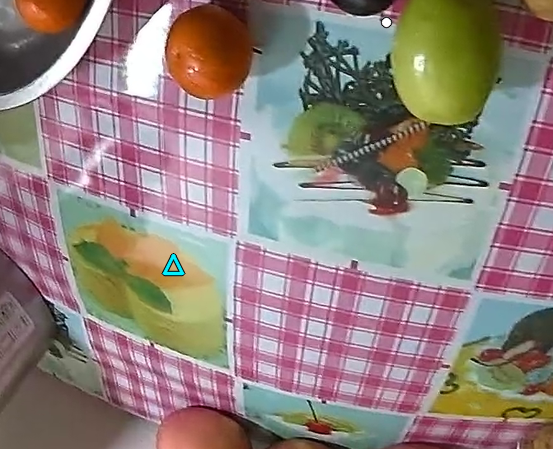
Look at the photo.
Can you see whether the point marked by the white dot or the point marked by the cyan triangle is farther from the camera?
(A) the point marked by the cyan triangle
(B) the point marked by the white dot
(A)
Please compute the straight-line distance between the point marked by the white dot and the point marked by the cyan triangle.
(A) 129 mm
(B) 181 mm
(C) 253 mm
(B)
